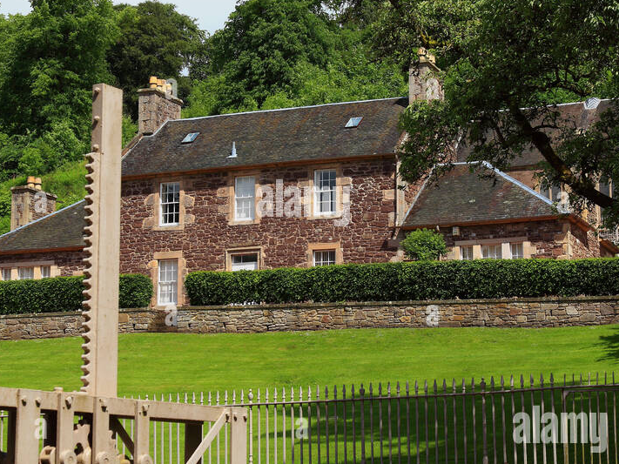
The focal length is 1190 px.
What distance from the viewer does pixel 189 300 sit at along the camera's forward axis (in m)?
40.4

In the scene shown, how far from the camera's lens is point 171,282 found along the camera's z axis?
4533cm

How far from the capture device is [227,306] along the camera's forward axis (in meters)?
37.6

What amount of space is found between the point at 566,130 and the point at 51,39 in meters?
51.2

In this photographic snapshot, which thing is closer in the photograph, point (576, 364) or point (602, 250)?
point (576, 364)

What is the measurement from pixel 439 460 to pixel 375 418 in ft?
18.1

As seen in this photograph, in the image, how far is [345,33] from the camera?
7596 cm

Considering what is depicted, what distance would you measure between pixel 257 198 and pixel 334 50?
29041mm

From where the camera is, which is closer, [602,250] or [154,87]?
[602,250]

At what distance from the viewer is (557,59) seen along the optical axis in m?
20.6

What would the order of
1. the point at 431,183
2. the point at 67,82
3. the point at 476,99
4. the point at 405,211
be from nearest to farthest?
the point at 476,99 < the point at 431,183 < the point at 405,211 < the point at 67,82

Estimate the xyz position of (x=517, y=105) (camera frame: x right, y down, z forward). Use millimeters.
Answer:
(3782, -2294, 21592)

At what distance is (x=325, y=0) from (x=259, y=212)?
104 feet

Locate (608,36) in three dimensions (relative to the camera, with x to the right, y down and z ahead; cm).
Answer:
(477, -312, 1895)

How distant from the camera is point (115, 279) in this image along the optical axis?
7713 millimetres

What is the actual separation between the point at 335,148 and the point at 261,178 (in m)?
3.05

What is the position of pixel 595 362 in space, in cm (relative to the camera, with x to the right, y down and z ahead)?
(649, 296, 2687)

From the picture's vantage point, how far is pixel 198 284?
39.6 m

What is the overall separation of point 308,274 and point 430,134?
51.3 ft

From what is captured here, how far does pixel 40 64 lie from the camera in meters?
69.6

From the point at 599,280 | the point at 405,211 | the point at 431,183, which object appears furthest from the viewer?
the point at 405,211

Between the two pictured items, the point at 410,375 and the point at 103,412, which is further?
the point at 410,375

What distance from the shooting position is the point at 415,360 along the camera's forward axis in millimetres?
29313
